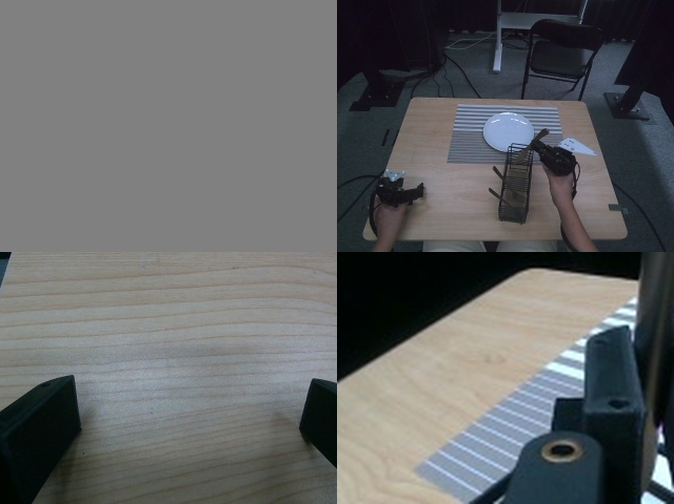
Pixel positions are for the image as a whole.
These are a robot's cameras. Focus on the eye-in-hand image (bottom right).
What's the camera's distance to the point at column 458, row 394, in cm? Estimated at 50.2 cm.
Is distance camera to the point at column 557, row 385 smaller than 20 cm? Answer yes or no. no
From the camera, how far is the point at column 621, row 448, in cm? About 7.5 cm.
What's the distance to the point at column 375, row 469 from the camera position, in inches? 17.4 in.
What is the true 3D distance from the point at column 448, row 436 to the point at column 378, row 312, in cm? Best guess: 78.3 cm.
